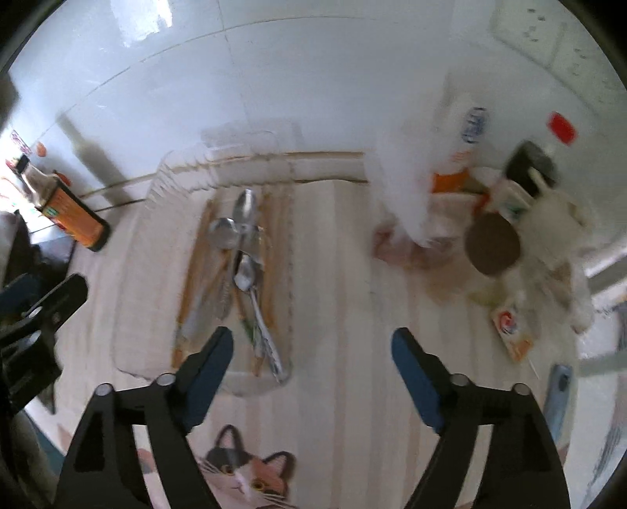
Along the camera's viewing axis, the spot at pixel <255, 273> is 11 in out.
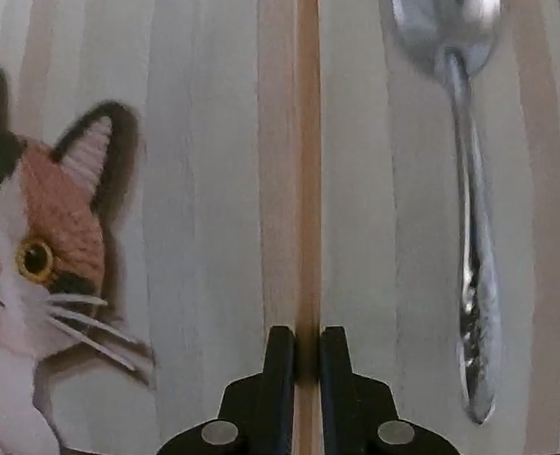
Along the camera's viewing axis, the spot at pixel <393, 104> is 5 in out.
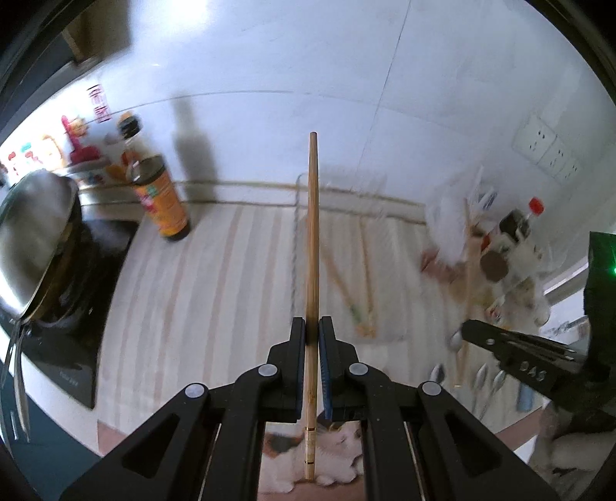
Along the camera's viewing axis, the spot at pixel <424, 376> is 12 in out.
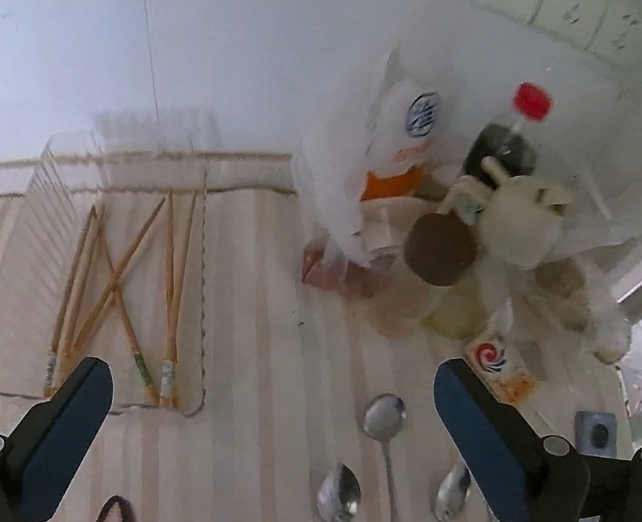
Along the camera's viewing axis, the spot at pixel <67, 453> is 3 in out.
